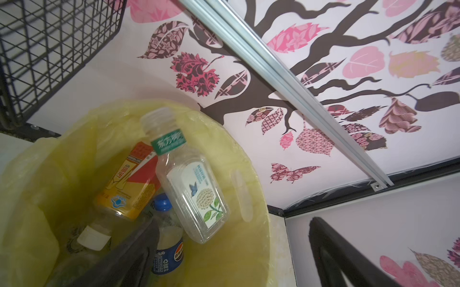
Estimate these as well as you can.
### Is the white flower label @ column 189, row 183 less than 5 centimetres away from the gripper tips or not?
No.

### Checking alignment with the pale yellow bag liner @ column 62, row 161: does the arm go left or right?
left

### tool tip to the amber-red labelled bottle @ column 132, row 179, distance please
(Unit: centimeters) Number only.
17.9

### how much further does the gripper need to advance to be level with the pale yellow bag liner @ column 62, row 161
(Unit: centimeters) Number only.
5.5

### How far do you have to raise or lower the gripper, in its own frame, to point straight at the pale yellow bag liner @ column 62, row 161? (Unit: centimeters) Number only. Count down as positive.
-0.7

